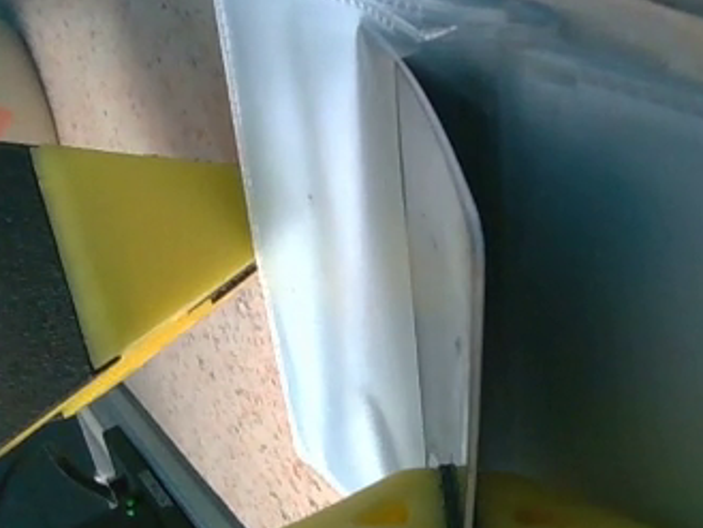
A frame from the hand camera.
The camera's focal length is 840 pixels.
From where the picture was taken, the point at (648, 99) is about 2.8 inches away.
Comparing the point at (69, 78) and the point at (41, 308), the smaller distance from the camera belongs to the point at (41, 308).
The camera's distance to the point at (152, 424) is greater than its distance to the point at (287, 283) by 11.0 inches.
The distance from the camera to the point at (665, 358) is 3.1 inches.
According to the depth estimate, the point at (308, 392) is 6.3 inches from the camera.
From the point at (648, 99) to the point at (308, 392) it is 4.1 inches.
